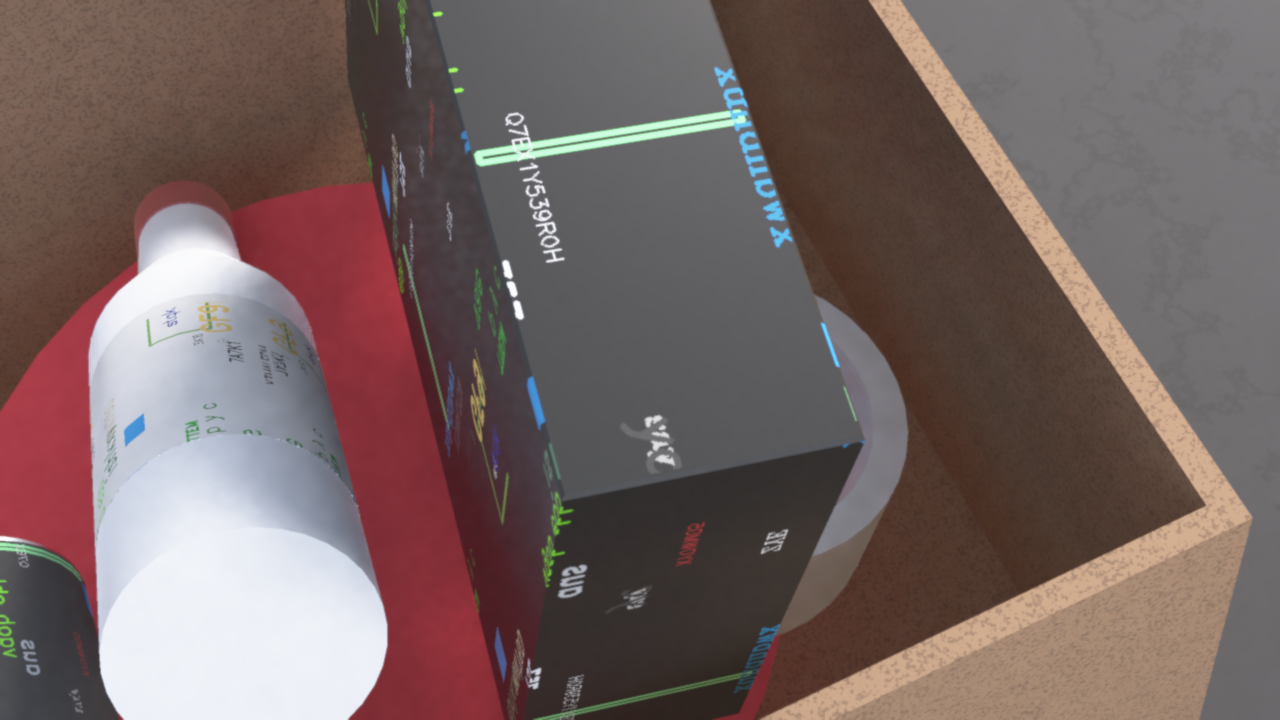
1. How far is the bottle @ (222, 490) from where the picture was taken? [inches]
about 16.6 in
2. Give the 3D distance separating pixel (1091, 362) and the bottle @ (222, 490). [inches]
about 7.9 in
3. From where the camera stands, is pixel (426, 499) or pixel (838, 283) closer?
pixel (426, 499)
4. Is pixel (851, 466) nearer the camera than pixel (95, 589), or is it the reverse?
pixel (851, 466)
